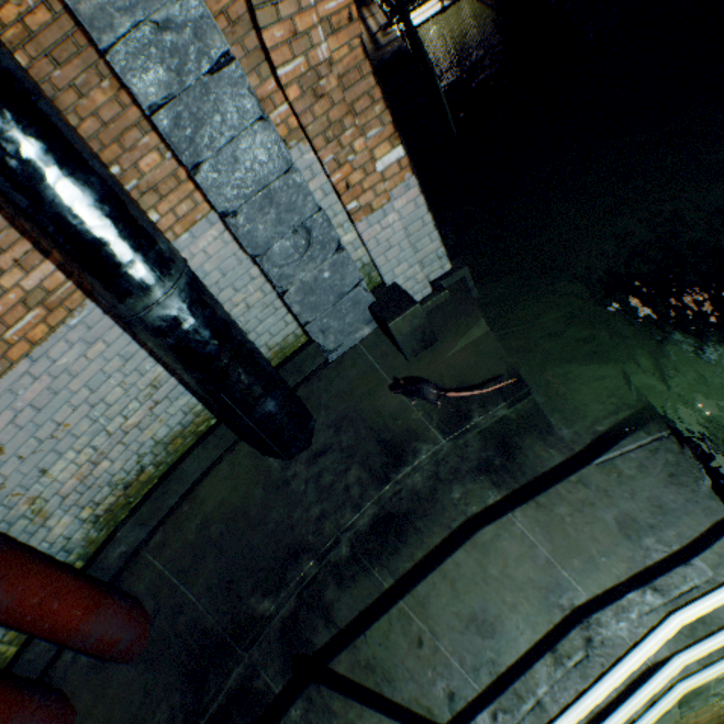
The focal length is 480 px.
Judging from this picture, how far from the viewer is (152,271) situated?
3041 millimetres

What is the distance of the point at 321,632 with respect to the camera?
131 inches

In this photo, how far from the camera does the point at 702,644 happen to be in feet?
6.35

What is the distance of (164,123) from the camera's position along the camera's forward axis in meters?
3.17

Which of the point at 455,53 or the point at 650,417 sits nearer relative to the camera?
the point at 650,417

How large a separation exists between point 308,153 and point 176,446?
2.70 meters

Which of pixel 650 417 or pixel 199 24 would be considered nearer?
pixel 199 24

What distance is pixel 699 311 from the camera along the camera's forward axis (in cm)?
409

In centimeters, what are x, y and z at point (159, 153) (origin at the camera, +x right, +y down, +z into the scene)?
(-142, -144, 339)

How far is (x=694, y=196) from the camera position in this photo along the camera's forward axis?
498 cm

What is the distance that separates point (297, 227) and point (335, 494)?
7.13 feet

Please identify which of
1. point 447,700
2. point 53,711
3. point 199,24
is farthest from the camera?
point 53,711

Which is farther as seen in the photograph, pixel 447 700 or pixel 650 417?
pixel 650 417

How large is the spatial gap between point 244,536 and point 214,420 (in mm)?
1104

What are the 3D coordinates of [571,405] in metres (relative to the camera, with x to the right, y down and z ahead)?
(1.56, 0.34, 3.79)

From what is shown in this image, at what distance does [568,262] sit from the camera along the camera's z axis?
5114 millimetres

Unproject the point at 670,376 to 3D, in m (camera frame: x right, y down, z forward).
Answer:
(2.25, 0.13, 3.81)

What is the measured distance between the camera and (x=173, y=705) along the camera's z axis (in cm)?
326

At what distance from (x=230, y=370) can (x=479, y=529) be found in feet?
6.99

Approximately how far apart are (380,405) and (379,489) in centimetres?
82

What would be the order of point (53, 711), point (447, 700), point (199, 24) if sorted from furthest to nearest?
point (53, 711) > point (199, 24) > point (447, 700)

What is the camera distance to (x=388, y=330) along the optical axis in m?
4.33

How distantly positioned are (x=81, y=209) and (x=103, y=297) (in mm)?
581
